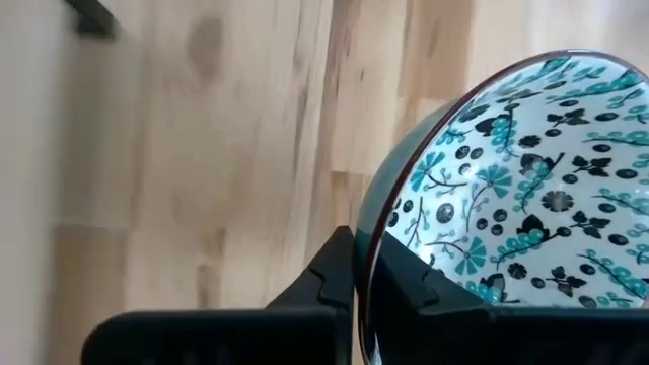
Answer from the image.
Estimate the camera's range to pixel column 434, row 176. 12.8 centimetres
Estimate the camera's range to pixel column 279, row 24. 18.5 centimetres
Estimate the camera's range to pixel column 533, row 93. 11.2 centimetres
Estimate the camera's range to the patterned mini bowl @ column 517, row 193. 13.6 centimetres
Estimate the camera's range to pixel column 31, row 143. 16.0 centimetres
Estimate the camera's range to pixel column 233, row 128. 18.1 centimetres
